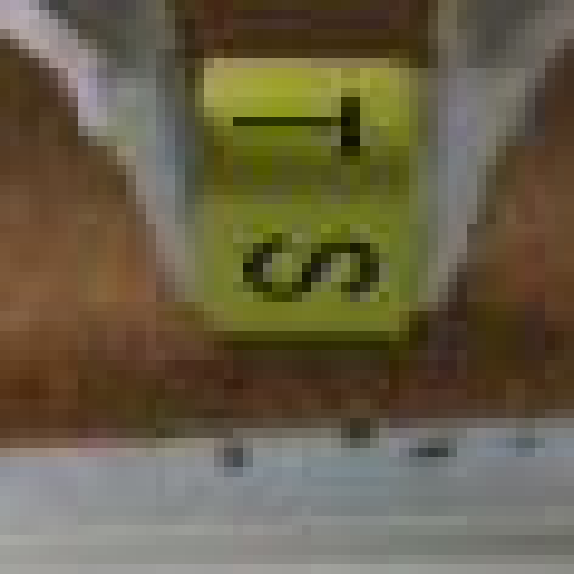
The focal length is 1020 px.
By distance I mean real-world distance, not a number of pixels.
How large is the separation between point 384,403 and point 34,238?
0.329ft

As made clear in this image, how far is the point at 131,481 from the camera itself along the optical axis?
183 millimetres

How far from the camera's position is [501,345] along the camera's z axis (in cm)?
19.1

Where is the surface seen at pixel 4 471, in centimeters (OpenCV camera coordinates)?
(-4.8, 3.2, 18.1)

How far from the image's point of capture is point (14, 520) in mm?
178

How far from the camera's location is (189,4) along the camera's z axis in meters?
0.382

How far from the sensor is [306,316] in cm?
19.6

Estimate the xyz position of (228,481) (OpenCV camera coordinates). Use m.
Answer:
(-0.010, 0.034, 0.182)

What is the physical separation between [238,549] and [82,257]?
0.281 ft

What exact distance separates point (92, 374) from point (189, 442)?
0.086ft

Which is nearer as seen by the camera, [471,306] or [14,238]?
[471,306]

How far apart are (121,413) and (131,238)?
2.48 inches

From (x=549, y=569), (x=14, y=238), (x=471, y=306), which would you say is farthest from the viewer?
(x=14, y=238)

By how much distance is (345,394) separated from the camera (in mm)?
182

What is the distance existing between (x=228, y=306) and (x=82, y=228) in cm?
6.2

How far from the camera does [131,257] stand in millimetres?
228

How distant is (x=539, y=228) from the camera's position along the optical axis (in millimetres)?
227

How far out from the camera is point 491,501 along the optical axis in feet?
0.571

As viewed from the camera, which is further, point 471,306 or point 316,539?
point 471,306

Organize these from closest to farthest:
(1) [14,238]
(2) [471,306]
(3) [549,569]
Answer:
(3) [549,569]
(2) [471,306]
(1) [14,238]

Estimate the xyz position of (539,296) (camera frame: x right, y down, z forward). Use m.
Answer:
(0.051, 0.002, 0.204)

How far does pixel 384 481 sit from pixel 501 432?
0.86 inches

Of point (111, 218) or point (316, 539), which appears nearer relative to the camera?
point (316, 539)
